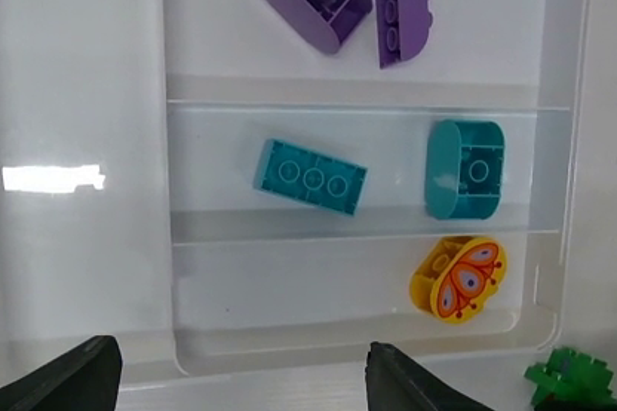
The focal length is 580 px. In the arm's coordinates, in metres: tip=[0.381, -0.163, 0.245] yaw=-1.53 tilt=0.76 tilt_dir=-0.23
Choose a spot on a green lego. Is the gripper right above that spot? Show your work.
Green lego: at (576, 377)
Spot straight below the gripper: (163, 259)
Error right in the picture ≈ 0.298 m
Error up in the picture ≈ -0.090 m
Picture right, in the arm's axes = (cos(yaw), sin(yaw)) = (cos(-1.53), sin(-1.53)) = (0.041, -0.999)
Picture up, in the arm's axes = (-sin(yaw), cos(yaw)) = (0.999, 0.041)
Move = error right · picture right + error up · picture up = 0.298 · (0.041, -0.999) + (-0.090) · (0.999, 0.041) = (-0.078, -0.301) m
Target = tip + move = (0.381, -0.163) + (-0.078, -0.301) = (0.303, -0.464) m
Distance to move = √((-0.078)² + (-0.301)²) = 0.311 m
Lined up (within 0.02 m)? 0.311 ≥ 0.02, so no
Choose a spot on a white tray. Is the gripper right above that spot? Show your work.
White tray: at (131, 67)
Spot straight below the gripper: (163, 259)
Error right in the picture ≈ -0.017 m
Error up in the picture ≈ 0.114 m
Picture right, in the arm's axes = (cos(yaw), sin(yaw)) = (cos(-1.53), sin(-1.53)) = (0.041, -0.999)
Picture up, in the arm's axes = (-sin(yaw), cos(yaw)) = (0.999, 0.041)
Move = error right · picture right + error up · picture up = -0.017 · (0.041, -0.999) + 0.114 · (0.999, 0.041) = (0.113, 0.022) m
Target = tip + move = (0.381, -0.163) + (0.113, 0.022) = (0.494, -0.141) m
Distance to move = √(0.113² + 0.022²) = 0.115 m
Lined up (within 0.02 m)? 0.115 ≥ 0.02, so no
